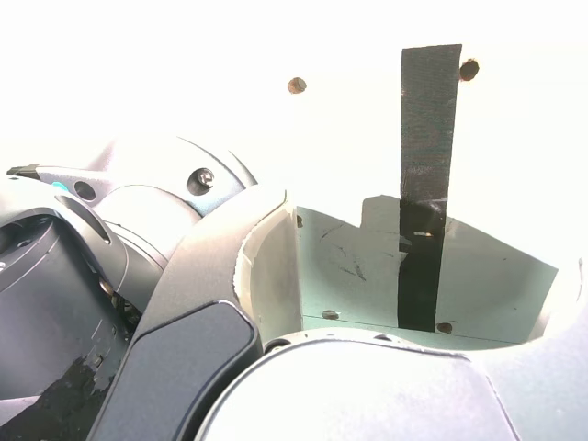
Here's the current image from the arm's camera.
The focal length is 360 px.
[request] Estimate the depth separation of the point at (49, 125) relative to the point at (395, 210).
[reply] Roughly 2.9 centimeters.
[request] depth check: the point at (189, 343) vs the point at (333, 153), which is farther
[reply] The point at (333, 153).
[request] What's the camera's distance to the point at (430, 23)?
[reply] Roughly 12.4 centimeters.
